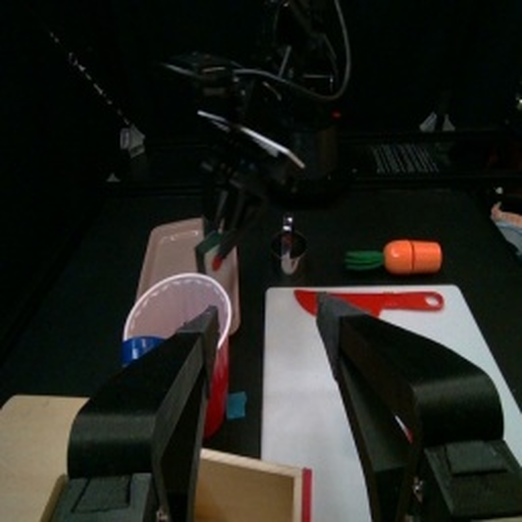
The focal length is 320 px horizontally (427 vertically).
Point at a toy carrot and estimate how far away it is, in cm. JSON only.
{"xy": [400, 255], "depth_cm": 37.5}
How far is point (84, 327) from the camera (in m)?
0.39
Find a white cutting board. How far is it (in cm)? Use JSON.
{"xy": [304, 423], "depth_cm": 29.5}
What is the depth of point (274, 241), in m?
0.42
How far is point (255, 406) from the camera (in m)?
0.31
